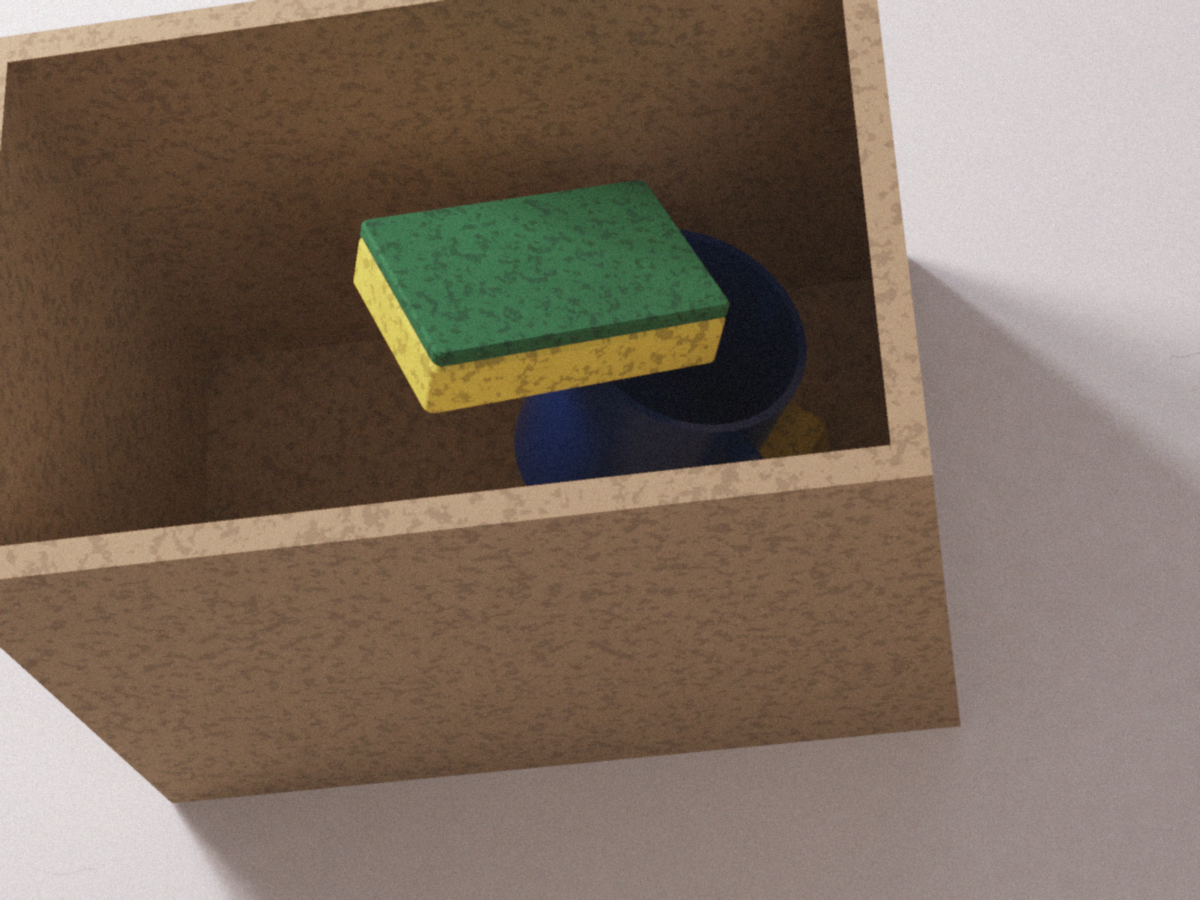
Between the spot at <797, 402> and the spot at <605, 418>, which is nearer the lens?
=> spot at <605, 418>
Depth reading at the sponge seen at <537, 294> in millimeters? Leave out the unit.
=> 763
What depth would a depth sensor at the camera report for the spot at <232, 79> in millimeters? Leave out the unit.
=> 822
